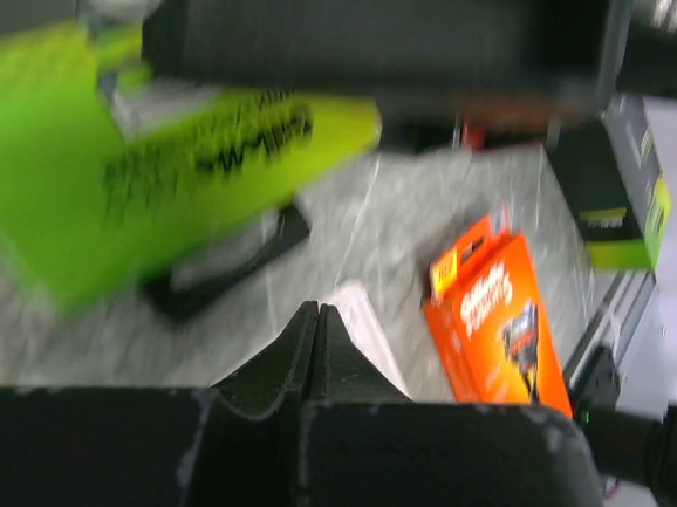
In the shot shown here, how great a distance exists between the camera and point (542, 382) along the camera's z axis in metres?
0.35

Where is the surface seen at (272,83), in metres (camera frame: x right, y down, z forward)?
(-0.012, -0.030, 0.080)

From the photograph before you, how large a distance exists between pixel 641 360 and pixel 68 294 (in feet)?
2.12

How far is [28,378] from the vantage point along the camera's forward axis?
0.15 m

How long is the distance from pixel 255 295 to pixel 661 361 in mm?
636

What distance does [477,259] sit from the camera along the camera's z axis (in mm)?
305

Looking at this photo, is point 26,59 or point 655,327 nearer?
point 26,59

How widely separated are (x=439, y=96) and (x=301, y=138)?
5.0cm

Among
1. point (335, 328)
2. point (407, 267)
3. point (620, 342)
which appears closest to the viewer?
point (335, 328)

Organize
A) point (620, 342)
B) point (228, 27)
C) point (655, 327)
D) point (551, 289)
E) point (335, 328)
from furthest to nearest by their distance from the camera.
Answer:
1. point (655, 327)
2. point (620, 342)
3. point (551, 289)
4. point (335, 328)
5. point (228, 27)

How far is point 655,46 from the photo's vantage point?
12.4 centimetres

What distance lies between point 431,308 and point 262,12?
0.757ft

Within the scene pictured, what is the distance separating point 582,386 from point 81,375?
432 mm

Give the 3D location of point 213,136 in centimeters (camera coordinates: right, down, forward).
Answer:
(-2.9, -2.7, 10.6)

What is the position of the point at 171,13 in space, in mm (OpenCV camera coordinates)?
(-29, -41, 78)

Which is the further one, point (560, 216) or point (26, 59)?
point (560, 216)

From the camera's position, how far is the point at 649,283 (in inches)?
23.29

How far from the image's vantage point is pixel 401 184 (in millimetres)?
282

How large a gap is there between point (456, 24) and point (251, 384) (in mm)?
73

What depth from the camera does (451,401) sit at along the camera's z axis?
0.31 m

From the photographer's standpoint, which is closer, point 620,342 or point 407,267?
point 407,267

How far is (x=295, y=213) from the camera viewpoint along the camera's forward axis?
139 millimetres

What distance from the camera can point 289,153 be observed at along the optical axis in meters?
0.12
